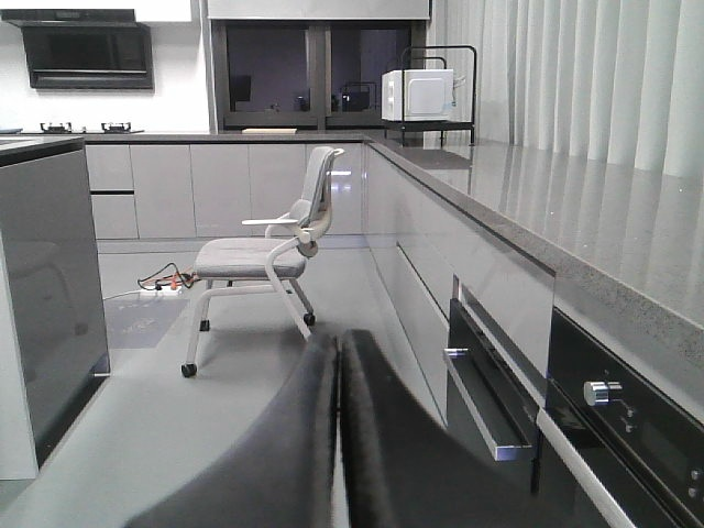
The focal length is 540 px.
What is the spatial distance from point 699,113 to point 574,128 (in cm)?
61.8

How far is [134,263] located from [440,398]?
8.432ft

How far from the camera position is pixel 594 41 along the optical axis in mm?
1890

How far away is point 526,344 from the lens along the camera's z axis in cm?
93.4

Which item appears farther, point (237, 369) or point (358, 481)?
point (237, 369)

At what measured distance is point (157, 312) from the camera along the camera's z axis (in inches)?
109.30

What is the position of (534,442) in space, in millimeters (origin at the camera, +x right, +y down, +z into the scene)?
(326, 342, 918)

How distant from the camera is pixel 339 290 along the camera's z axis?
309.5 centimetres

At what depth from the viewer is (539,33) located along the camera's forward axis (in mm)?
2296

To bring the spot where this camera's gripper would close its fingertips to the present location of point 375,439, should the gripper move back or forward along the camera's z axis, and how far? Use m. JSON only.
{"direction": "back", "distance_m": 0.043}

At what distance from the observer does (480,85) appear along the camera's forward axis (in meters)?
3.074

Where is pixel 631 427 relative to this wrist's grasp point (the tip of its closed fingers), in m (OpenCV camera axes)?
(0.338, 0.188, 0.513)

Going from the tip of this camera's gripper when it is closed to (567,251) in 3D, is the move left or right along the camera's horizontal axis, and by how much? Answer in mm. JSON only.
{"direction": "right", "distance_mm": 324}

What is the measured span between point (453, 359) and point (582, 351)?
69.0 centimetres

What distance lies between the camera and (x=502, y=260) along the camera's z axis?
3.404 feet

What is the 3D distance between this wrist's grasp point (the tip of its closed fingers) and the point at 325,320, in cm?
259.6

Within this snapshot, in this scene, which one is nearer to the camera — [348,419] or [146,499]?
[348,419]

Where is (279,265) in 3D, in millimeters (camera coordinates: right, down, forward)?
(-231, 104, 2123)

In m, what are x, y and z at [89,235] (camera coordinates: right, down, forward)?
(-0.914, -0.011, 2.010)

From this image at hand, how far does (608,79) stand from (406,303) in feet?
3.581

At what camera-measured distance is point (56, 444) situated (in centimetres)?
171.0

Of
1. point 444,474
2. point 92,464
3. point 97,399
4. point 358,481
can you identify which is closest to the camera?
point 444,474

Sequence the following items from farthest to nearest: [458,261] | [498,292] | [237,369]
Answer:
[237,369] > [458,261] > [498,292]

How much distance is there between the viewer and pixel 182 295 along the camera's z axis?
301.6 cm

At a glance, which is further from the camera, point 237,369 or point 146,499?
point 237,369

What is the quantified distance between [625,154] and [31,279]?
1.852 metres

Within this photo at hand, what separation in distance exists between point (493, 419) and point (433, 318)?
0.619m
